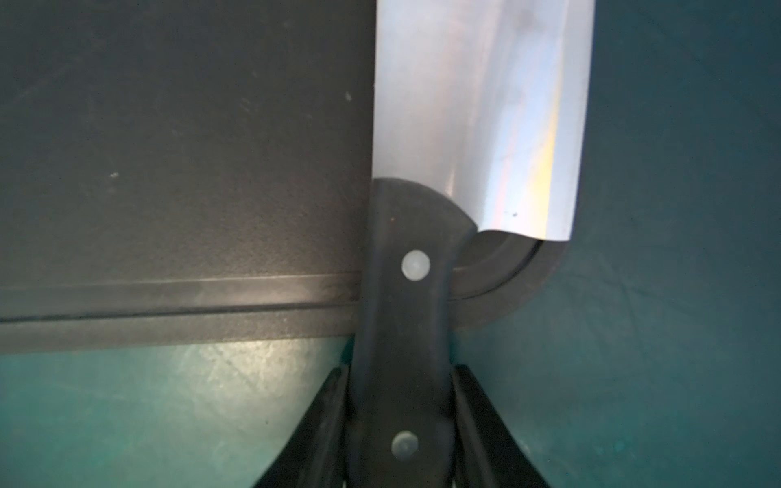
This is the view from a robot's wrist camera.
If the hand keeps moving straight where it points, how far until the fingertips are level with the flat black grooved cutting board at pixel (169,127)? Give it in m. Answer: 0.03 m.
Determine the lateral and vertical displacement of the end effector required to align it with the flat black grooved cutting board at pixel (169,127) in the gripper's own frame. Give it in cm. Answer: Left: 7 cm; up: 8 cm.
